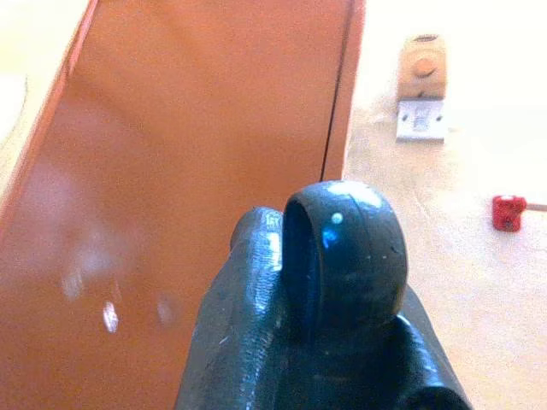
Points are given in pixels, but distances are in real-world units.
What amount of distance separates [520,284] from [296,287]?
592 millimetres

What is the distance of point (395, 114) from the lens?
2.200 ft

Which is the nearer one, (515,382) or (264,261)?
(264,261)

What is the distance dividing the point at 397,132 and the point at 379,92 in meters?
0.101

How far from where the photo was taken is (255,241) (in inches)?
2.75

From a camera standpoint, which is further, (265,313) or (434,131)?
(434,131)

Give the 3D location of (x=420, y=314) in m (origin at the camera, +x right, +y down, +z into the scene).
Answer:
(0.028, 0.022, 0.066)

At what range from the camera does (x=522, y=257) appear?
0.527m

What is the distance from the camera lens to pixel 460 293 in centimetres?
53.1

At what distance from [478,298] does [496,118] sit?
325 mm

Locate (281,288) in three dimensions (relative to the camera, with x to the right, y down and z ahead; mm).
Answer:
(1, 15, 61)

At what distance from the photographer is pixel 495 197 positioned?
56.9 centimetres

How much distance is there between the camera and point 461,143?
2.029ft

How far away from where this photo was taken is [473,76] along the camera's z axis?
2.159ft

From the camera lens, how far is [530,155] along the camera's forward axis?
582 millimetres

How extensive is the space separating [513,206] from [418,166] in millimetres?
158

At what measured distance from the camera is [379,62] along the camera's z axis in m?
0.724

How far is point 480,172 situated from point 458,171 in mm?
35

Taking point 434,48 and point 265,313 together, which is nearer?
point 265,313

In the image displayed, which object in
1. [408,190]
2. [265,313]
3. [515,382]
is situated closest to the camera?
[265,313]

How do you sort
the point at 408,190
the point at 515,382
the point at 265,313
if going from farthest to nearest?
the point at 408,190, the point at 515,382, the point at 265,313

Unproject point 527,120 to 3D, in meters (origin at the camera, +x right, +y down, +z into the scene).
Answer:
(0.446, -0.142, 0.606)
